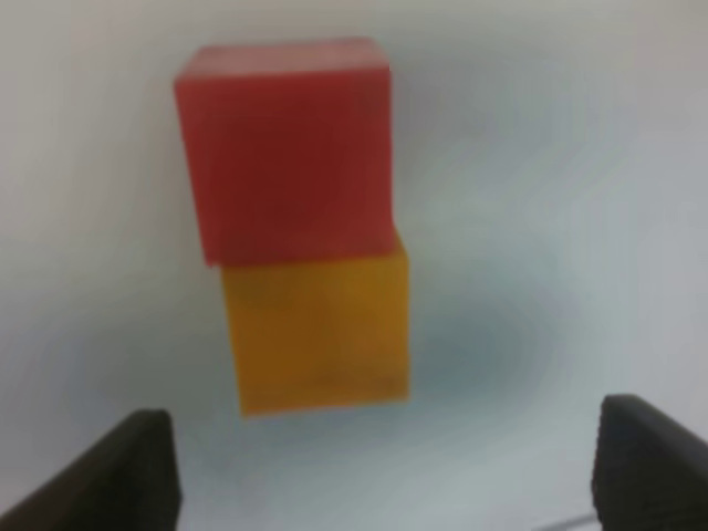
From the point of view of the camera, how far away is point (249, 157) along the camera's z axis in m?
0.13

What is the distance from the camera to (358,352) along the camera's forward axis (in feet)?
0.49

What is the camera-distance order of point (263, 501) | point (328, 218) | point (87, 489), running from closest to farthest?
point (87, 489)
point (328, 218)
point (263, 501)

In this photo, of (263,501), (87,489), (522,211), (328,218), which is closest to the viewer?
(87,489)

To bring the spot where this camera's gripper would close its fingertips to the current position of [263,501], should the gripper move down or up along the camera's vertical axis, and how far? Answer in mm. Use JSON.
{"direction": "down", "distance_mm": 47}

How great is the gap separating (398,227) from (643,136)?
6.7 cm

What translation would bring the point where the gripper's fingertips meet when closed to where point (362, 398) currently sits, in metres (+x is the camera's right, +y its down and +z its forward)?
(-0.001, 0.001, 0.036)

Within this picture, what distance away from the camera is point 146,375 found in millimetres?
195

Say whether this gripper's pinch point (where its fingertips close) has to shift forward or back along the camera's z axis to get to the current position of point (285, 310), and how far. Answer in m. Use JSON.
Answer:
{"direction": "forward", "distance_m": 0.023}

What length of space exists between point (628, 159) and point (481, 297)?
5.4 cm

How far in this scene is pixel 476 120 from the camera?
6.72 inches

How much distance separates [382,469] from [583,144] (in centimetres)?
11.9

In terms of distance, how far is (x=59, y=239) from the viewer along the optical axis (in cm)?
17.4

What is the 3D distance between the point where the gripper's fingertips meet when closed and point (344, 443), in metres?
0.10

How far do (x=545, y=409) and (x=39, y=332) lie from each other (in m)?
0.15

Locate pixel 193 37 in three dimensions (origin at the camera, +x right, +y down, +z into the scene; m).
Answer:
(-0.037, -0.052, 0.155)

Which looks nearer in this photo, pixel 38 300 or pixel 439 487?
pixel 38 300

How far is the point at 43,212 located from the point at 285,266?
0.236 feet

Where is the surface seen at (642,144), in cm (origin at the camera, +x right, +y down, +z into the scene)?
(7.5, -3.2, 17.8)

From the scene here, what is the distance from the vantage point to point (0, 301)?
0.18m

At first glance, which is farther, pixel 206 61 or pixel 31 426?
pixel 31 426

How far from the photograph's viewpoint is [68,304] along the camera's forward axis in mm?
182

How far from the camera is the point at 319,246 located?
138 millimetres

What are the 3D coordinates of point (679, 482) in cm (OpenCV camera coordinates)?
(4.3, 2.9, 9.1)

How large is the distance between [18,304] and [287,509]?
0.11m

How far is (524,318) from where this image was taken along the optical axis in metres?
0.20

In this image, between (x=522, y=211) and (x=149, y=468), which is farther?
(x=522, y=211)
